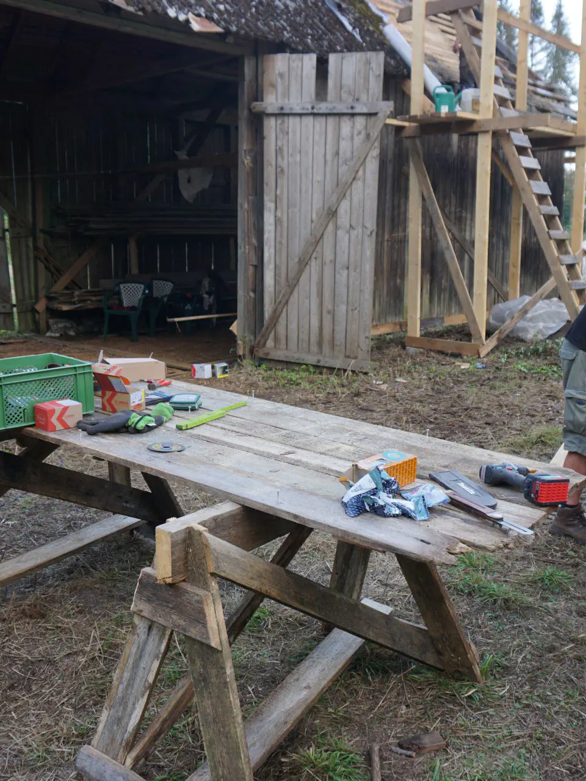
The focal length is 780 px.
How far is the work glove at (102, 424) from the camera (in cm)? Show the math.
Edge pixels: (76, 423), (136, 413)
Physical size ≈ 24.7 cm
Apparent size = √((136 − 76)² + (423 − 413)²) = 61 px
Depth = focal length × physical size ÷ apparent size = 780 × 24.7 ÷ 61 = 315.8 cm
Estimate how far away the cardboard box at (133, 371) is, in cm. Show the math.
Edge pixels: (101, 363), (164, 363)
Physical size ≈ 31.1 cm
Apparent size = 164 − 101 = 63 px
Depth = focal length × physical size ÷ apparent size = 780 × 31.1 ÷ 63 = 385.0 cm
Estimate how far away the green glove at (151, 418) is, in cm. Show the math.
Edge pixels: (127, 427), (173, 409)
Physical size ≈ 21.0 cm
Apparent size = √((173 − 127)² + (427 − 409)²) = 49 px
Depth = focal length × physical size ÷ apparent size = 780 × 21.0 ÷ 49 = 334.3 cm
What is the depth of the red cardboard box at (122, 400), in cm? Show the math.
Edge pixels: (94, 403), (144, 398)
Physical size ≈ 22.8 cm
Apparent size = √((144 − 94)² + (403 − 398)²) = 50 px
Depth = focal length × physical size ÷ apparent size = 780 × 22.8 ÷ 50 = 355.7 cm
